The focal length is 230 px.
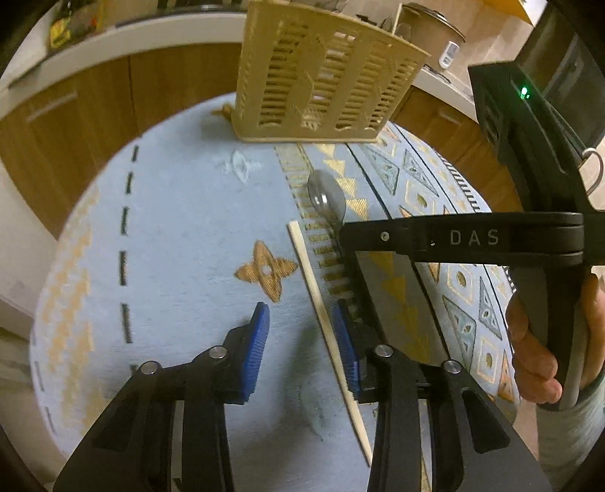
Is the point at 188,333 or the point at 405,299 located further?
the point at 405,299

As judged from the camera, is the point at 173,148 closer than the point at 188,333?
No

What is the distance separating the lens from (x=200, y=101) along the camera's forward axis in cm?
32.5

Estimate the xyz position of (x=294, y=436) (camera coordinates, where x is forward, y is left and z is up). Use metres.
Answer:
(0.111, 0.005, -0.115)

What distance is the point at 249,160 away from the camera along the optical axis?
0.202 metres

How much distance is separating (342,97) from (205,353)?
0.234 m

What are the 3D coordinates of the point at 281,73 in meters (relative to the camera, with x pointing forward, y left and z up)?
(0.153, 0.017, 0.148)

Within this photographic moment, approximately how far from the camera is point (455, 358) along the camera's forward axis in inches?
6.42

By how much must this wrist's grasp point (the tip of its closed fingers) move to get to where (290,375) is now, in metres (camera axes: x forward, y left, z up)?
(0.000, 0.007, -0.043)

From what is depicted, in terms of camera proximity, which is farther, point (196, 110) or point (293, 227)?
point (196, 110)

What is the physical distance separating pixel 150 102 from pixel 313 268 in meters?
0.403

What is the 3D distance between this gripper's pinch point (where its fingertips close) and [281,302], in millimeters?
25

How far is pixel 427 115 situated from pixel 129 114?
0.714 meters

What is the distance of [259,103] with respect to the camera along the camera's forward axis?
177 millimetres

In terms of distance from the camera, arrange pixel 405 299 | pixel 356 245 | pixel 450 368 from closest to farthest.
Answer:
pixel 450 368 → pixel 356 245 → pixel 405 299

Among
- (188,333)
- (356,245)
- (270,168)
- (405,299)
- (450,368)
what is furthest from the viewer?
(270,168)

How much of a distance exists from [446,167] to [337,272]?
29.7 centimetres

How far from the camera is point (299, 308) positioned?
0.498ft

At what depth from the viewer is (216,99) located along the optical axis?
9.62 inches

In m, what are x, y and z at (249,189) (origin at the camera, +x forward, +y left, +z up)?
(0.186, 0.044, 0.051)

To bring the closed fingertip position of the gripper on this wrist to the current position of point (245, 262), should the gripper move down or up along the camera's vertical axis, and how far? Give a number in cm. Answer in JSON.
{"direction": "up", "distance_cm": 2.7}

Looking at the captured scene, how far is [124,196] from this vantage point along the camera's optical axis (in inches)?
5.98

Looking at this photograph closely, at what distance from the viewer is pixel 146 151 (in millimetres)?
178

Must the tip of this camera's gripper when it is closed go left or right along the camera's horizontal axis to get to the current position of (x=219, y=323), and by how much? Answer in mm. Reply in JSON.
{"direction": "left", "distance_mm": 51}

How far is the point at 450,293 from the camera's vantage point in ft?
0.639

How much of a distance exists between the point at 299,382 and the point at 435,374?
0.087m

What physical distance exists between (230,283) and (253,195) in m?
0.076
